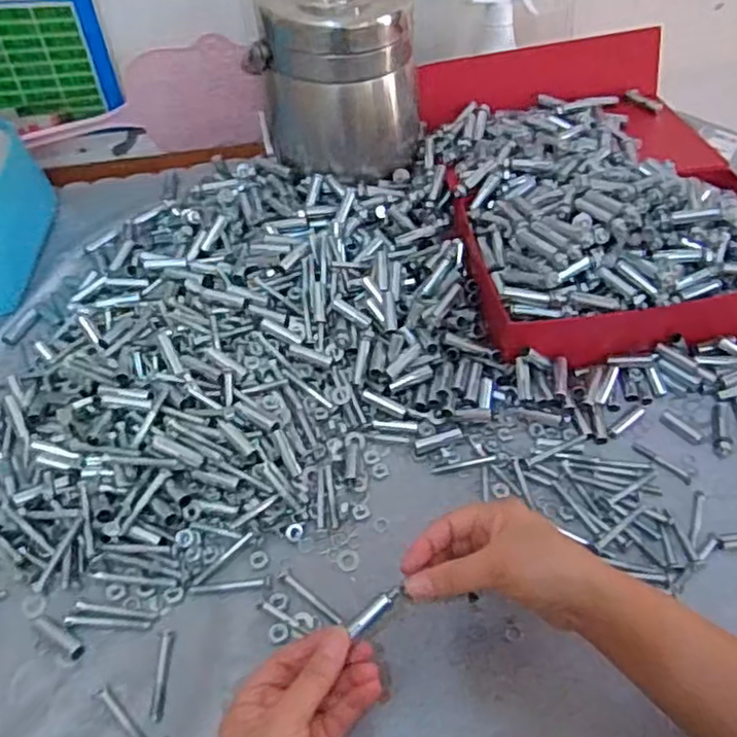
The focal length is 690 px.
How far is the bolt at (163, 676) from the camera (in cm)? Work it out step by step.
Edge pixels: (168, 629), (154, 723)
Real size ≈ 6.1 cm
Apparent size = √((168 - 154)² + (723 - 629)²) = 95 px
Distance from the camera = focal length · real size / apparent size = 690 · 6.1 / 95 = 44.3 cm
